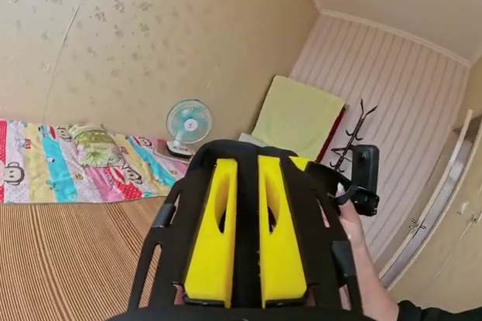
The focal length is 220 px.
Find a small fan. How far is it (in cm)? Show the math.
Location: (189, 123)
Edges: (166, 128), (211, 128)
Size in pixels = 211 - 166 = 45 px
Real size ~ 42.0 cm
Depth = focal length * real size / size in pixels = 220 * 42.0 / 45 = 205.3 cm
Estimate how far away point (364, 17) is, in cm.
247.3
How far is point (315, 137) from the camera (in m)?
2.68
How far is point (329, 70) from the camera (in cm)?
281.0
